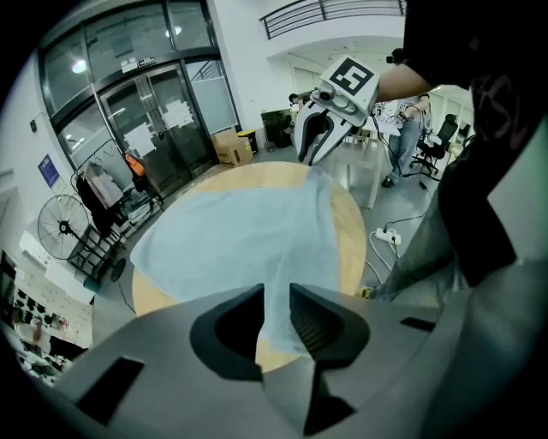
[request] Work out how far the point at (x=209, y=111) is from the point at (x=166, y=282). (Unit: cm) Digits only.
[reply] 337.4
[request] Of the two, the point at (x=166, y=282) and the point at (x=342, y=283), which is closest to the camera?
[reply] point at (x=342, y=283)
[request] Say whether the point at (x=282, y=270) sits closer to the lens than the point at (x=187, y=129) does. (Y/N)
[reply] Y
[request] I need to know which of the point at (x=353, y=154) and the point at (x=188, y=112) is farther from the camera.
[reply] point at (x=188, y=112)
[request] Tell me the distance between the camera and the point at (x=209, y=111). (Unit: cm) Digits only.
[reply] 211.0
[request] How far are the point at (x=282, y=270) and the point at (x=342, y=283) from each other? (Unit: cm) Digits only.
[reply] 8.3
